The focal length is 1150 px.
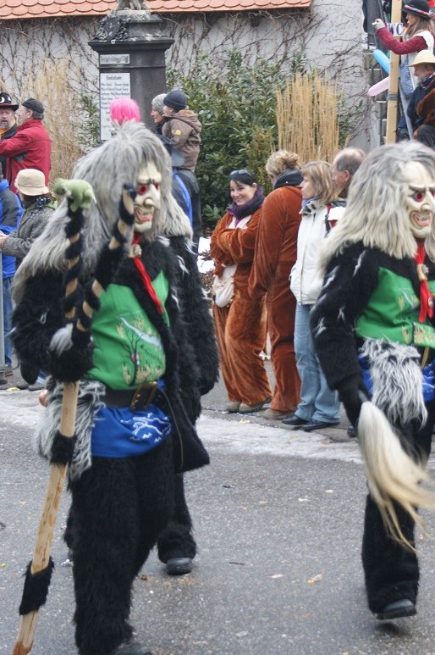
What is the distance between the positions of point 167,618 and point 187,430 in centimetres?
89

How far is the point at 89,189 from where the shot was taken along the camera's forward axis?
152 inches

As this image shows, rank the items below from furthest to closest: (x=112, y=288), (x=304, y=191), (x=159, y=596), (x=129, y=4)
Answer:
(x=129, y=4)
(x=304, y=191)
(x=159, y=596)
(x=112, y=288)

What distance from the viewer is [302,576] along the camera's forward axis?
523 centimetres

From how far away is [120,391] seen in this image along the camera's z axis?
4.29 metres

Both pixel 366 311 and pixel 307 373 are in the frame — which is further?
pixel 307 373

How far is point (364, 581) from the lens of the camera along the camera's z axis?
5035 millimetres

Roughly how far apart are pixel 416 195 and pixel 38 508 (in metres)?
3.05

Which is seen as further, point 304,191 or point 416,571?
point 304,191

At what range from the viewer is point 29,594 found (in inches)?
164

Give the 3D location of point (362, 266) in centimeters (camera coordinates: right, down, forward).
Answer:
(57, -24, 449)

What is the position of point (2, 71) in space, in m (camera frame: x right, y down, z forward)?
(-3.13, -3.72, 16.83)

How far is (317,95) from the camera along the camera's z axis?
13.7 m

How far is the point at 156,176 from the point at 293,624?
75.0 inches

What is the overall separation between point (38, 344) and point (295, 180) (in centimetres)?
428

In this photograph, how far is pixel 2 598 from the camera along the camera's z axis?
202 inches

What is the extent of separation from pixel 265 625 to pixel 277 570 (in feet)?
2.07

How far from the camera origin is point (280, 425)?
822cm

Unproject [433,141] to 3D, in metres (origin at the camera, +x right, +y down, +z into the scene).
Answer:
(1.76, -1.51, 9.34)

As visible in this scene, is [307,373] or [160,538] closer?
[160,538]

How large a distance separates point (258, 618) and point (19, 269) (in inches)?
69.2

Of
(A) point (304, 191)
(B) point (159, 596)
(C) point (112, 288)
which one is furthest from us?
(A) point (304, 191)

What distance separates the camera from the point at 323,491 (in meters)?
6.58
